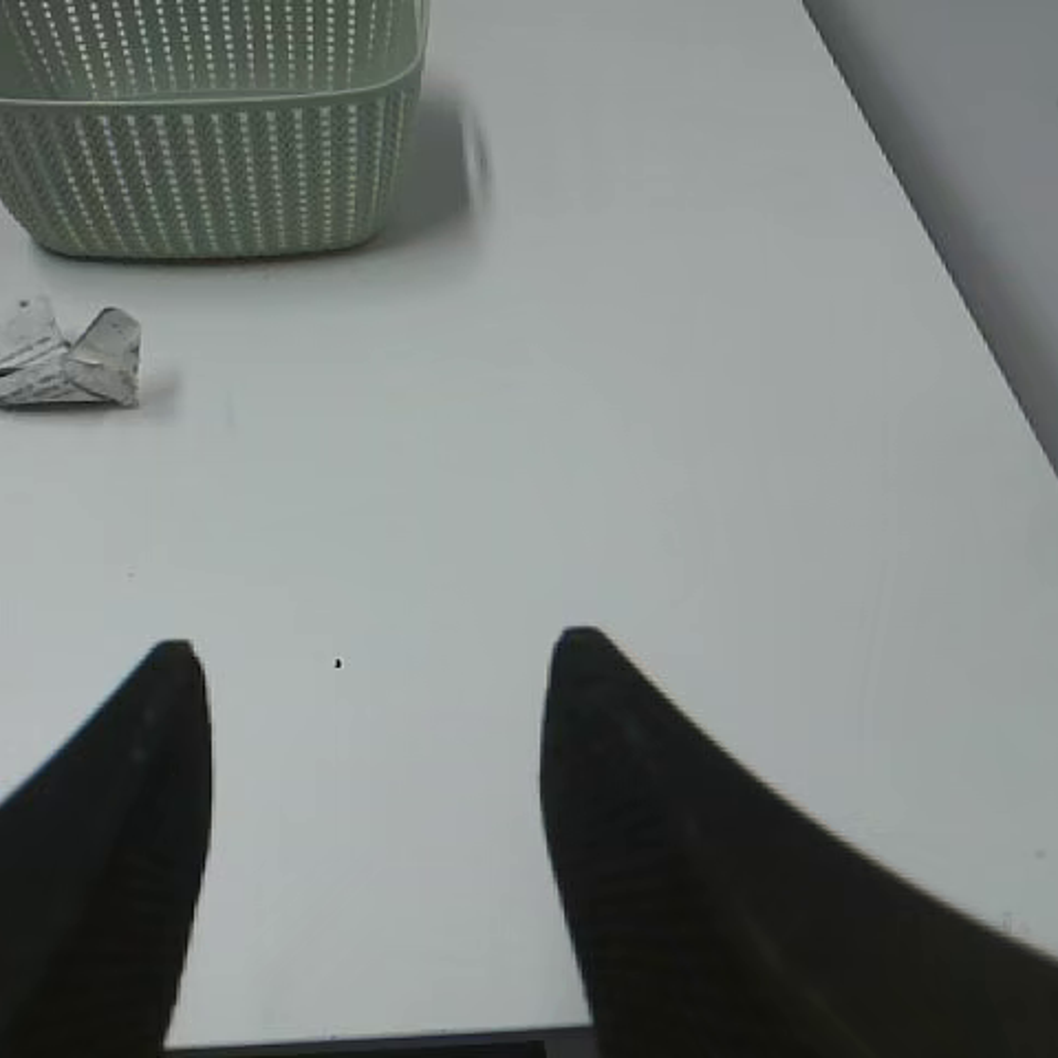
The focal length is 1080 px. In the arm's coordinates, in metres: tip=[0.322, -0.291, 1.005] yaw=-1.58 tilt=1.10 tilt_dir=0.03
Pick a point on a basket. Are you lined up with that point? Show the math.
Basket: pixel (190, 122)
Going straight down, the gripper lands: below the image
Gap right in the image ≈ -0.078 m
Gap up in the image ≈ 0.328 m
Image right, in the arm's axes = (cos(yaw), sin(yaw)) = (cos(-1.58), sin(-1.58)) = (-0.009, -1.000)
Image up, in the arm's axes = (-sin(yaw), cos(yaw)) = (1.000, -0.009)
Move = gap right × image right + gap up × image up = -0.078 × (-0.009, -1.000) + 0.328 × (1.000, -0.009) = (0.329, 0.075) m
Target = tip + move = (0.322, -0.291) + (0.329, 0.075) = (0.651, -0.216) m
Distance to move = √(0.329² + 0.075²) = 0.337 m
Lined up (within 0.02 m)? 0.337 ≥ 0.02, so no
